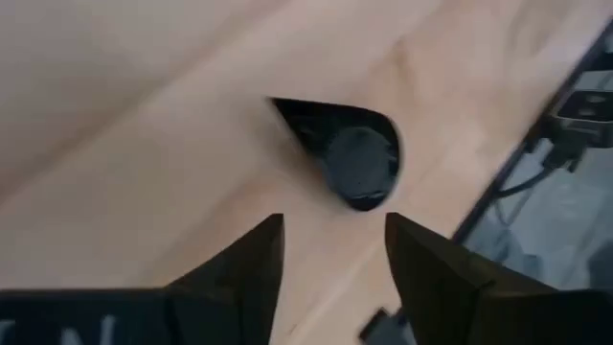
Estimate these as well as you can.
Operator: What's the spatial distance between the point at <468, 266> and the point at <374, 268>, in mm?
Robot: roughly 139 mm
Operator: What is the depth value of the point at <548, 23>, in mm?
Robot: It's roughly 254 mm from the lens.
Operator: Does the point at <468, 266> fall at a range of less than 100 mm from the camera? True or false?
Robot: True.
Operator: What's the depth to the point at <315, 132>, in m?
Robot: 0.135 m or so.
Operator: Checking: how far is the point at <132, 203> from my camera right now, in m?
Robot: Close to 0.114 m.
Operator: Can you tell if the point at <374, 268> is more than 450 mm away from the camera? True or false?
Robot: False.
